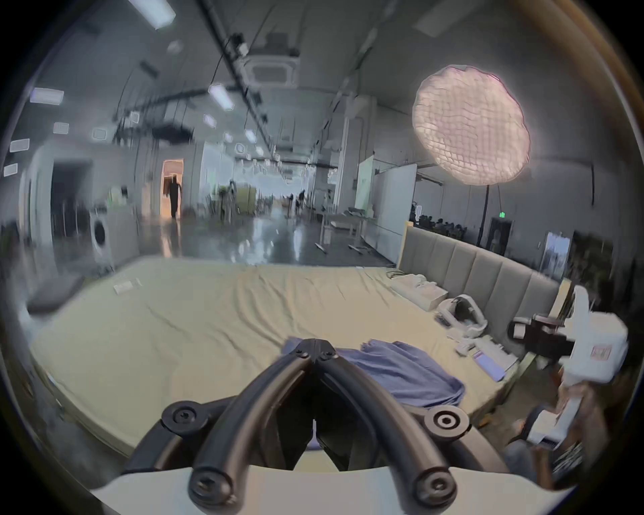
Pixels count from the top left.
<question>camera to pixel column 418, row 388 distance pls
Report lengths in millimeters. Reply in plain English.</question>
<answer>408 millimetres, roughly.</answer>
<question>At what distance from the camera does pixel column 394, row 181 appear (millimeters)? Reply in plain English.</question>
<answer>3184 millimetres.</answer>
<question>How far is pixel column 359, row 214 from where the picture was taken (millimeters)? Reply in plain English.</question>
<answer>Somewhere near 3814 millimetres.</answer>
